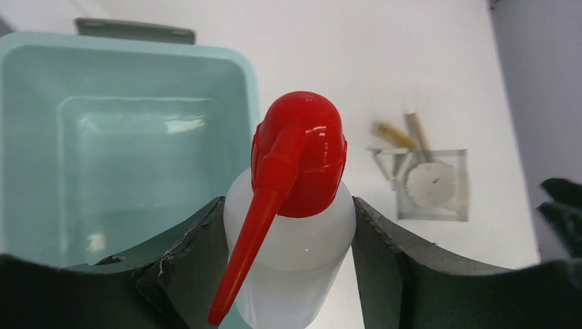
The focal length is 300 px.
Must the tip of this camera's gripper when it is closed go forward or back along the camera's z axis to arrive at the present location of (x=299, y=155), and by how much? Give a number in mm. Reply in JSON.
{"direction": "back", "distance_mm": 58}

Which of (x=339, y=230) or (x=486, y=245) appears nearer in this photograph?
(x=339, y=230)

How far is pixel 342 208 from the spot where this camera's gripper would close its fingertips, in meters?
0.032

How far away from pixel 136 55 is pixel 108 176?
17.5 centimetres

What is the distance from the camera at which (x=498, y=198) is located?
2.078 feet

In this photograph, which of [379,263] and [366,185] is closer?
[379,263]

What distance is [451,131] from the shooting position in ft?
1.990

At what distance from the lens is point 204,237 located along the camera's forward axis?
9.6 cm

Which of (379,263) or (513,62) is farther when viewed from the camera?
(513,62)

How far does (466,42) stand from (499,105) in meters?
0.165

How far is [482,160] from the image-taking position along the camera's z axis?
0.630m

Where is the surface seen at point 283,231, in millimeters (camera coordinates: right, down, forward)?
(-5, 25, 115)

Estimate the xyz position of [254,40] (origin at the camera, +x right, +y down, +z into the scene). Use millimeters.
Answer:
(-63, -200, 466)

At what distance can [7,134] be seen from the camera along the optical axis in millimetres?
228

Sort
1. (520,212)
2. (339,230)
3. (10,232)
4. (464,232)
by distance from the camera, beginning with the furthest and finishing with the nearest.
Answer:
(520,212)
(464,232)
(10,232)
(339,230)

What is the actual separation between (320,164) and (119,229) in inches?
14.11

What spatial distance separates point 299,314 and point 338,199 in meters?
0.066

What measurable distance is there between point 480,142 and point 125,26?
26.31 inches

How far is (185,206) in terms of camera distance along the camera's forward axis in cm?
39.8

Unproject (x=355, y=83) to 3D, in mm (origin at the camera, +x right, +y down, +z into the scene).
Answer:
(106, -149, 529)

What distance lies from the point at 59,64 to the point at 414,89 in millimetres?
552

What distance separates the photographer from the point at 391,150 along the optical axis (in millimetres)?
527

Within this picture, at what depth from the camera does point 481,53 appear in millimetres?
675

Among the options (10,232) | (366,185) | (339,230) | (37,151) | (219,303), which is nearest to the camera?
(219,303)

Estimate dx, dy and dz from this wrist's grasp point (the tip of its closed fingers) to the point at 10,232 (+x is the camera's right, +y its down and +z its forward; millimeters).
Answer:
(-214, 31, 74)

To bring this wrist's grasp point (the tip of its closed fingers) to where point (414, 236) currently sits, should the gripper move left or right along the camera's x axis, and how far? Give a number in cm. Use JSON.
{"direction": "right", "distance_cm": 3.8}

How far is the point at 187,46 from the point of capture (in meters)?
0.280
